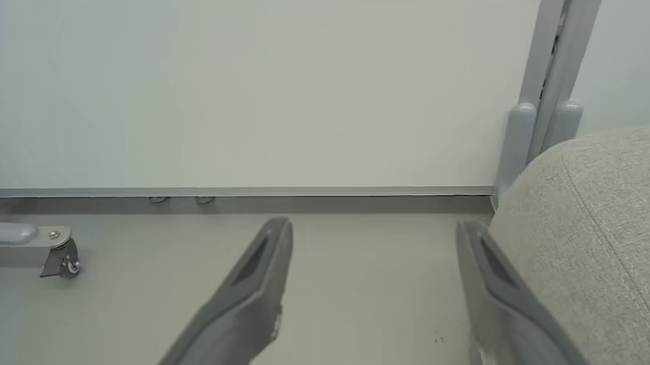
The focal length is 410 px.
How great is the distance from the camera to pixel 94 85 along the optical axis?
652 mm

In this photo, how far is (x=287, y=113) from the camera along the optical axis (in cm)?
64.7

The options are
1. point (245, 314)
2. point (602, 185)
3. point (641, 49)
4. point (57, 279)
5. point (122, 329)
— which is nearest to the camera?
point (245, 314)

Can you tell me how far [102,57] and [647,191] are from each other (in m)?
0.675

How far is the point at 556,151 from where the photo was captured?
1.176ft

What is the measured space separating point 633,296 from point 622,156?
0.130 meters

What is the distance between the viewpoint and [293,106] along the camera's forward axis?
63.8 cm

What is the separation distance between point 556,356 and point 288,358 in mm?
548

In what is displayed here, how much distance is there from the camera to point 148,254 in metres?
0.747

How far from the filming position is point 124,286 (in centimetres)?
69.3

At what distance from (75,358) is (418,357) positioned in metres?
0.484

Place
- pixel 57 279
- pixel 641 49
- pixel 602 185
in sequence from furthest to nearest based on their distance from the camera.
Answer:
pixel 57 279 → pixel 641 49 → pixel 602 185

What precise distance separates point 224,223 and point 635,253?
67.3 centimetres

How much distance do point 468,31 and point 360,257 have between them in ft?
1.265

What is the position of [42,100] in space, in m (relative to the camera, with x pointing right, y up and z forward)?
(-0.440, 0.129, 0.675)

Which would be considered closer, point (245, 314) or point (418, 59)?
point (245, 314)

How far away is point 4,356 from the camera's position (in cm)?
61.2

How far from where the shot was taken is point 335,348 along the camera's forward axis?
566mm

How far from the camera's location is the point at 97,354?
1.968ft

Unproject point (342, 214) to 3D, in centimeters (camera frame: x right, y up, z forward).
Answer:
(3.5, -6.2, 78.3)

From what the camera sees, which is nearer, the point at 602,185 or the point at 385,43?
the point at 602,185

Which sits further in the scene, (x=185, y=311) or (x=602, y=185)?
(x=185, y=311)

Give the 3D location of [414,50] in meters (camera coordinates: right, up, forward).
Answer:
(0.125, 0.183, 0.568)
